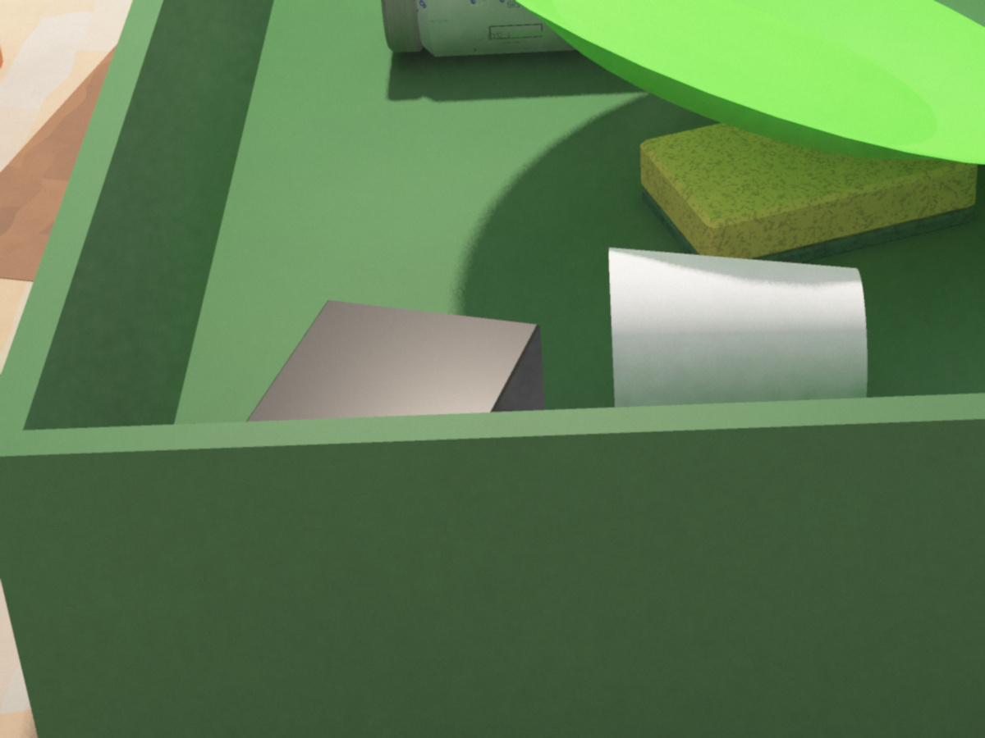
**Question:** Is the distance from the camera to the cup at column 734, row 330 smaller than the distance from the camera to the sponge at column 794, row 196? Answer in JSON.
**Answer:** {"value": true}

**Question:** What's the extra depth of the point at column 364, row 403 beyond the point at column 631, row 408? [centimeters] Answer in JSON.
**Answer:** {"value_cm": 8.9}

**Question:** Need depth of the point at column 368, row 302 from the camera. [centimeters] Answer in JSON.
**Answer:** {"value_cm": 86.0}

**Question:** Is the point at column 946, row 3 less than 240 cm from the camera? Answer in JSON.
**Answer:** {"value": true}

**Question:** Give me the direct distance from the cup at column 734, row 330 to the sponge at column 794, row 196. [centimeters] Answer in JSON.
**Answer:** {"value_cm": 13.6}

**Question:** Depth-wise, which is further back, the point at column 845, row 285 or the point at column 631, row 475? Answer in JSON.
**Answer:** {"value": "point at column 845, row 285"}

